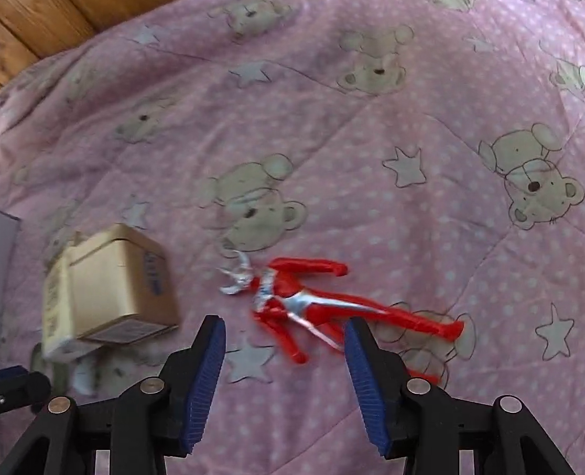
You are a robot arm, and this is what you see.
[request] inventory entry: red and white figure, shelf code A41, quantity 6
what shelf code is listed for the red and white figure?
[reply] the shelf code listed is A41.
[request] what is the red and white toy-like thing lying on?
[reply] it's lying on the printed fabric.
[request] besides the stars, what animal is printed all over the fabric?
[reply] bears
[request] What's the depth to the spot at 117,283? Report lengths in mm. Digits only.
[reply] 137
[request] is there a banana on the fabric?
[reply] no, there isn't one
